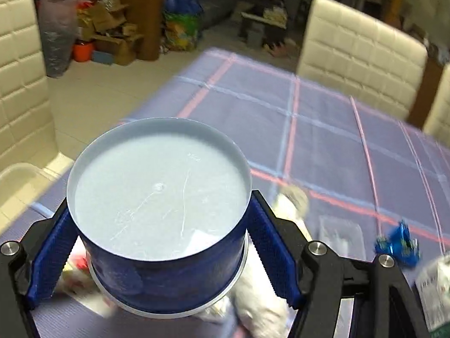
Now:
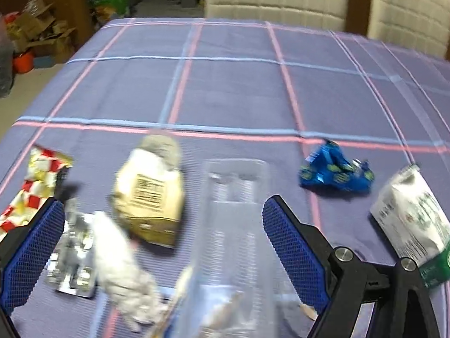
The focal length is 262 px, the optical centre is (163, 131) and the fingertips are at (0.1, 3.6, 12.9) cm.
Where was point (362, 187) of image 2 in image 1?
[413, 262]
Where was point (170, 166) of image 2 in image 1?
[300, 215]
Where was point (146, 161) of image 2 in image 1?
[289, 207]
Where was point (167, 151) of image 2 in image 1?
[299, 202]
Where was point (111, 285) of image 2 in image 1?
[266, 312]
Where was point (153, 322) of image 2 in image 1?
out of view
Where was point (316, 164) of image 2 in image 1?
[392, 237]
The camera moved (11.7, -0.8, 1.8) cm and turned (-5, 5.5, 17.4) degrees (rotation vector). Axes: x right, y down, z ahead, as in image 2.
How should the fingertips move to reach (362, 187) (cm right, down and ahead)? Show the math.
In image 1: (413, 262)
Lens distortion: too large to triangulate
Depth by eye ≈ 18.3 cm
Right of the camera ≈ 18.0 cm
Down from the camera ≈ 5.0 cm
From the fingertips = (right, down, depth) - fingertips = (18.0, 5.0, 18.3) - (0.1, 3.6, 12.9) = (17.9, 1.4, 5.4) cm
Between the fingers? no
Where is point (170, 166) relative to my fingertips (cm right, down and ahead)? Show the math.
In image 1: (300, 215)
Lens distortion: too large to triangulate
Depth by eye ≈ 21.4 cm
Right of the camera = (x - centre x) * depth / focal length = (170 - 163) * 21.4 / 262 = 0.6 cm
Down from the camera = (y - centre y) * depth / focal length = (166 - 131) * 21.4 / 262 = 2.9 cm
From the fingertips = (right, down, depth) - fingertips = (0.6, 2.9, 21.4) - (0.1, 3.6, 12.9) = (0.5, -0.7, 8.5) cm
Between the fingers? no
